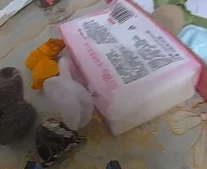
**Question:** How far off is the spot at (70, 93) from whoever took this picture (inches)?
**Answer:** The depth is 6.6 in.

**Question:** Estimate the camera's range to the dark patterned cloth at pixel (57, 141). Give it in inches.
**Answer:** It's about 7.0 in away.

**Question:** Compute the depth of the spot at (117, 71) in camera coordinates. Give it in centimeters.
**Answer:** It's roughly 16.6 cm from the lens.

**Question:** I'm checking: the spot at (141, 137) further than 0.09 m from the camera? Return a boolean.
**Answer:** True

